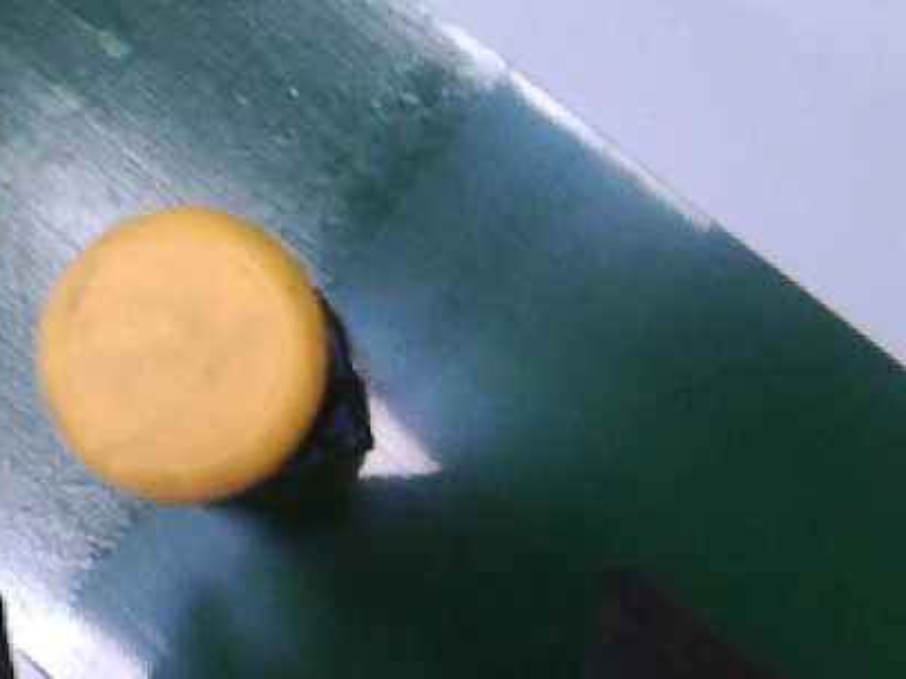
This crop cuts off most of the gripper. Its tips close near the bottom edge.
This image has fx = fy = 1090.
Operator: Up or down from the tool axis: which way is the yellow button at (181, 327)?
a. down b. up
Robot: b.
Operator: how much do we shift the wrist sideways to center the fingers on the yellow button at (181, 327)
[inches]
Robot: Left by 0.6 inches
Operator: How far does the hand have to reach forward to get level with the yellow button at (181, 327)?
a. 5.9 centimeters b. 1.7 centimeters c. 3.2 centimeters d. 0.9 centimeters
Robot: c.
